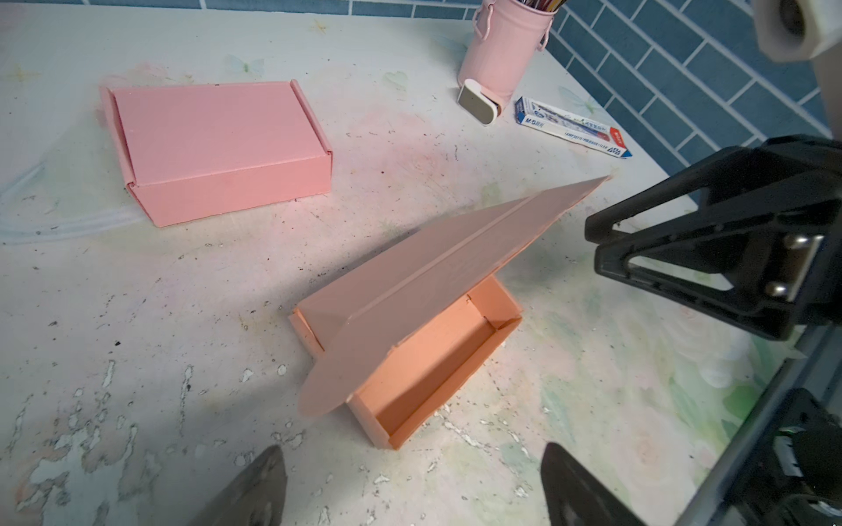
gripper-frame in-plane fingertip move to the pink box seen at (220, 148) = left: 15.3 cm; up: 7.4 cm
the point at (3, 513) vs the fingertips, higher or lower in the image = lower
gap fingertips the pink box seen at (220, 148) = 26.7 cm
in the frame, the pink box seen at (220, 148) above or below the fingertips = above
